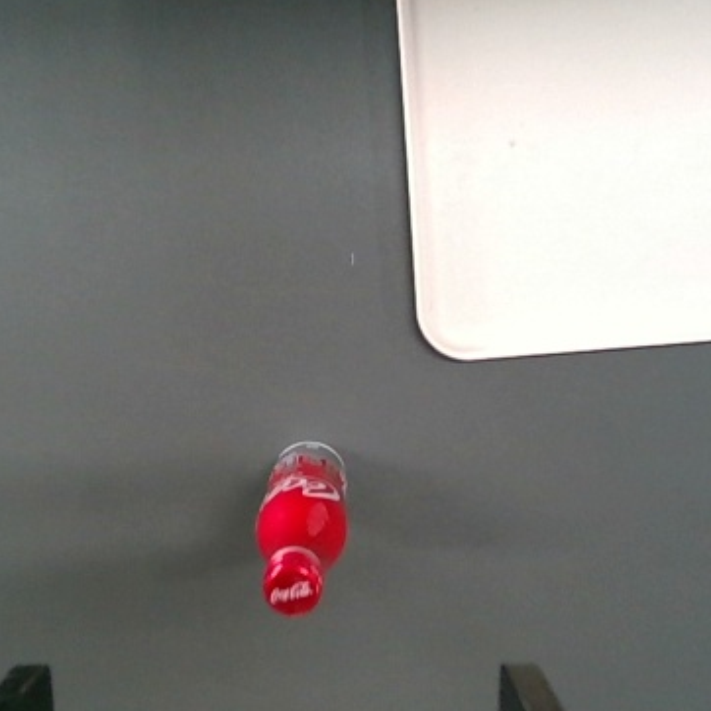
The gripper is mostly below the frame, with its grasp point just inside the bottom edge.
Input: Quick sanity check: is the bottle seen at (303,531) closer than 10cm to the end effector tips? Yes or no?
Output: No.
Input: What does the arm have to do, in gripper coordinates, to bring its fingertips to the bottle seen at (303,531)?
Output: Right 0.2cm; down 3.7cm; forward 23.8cm.
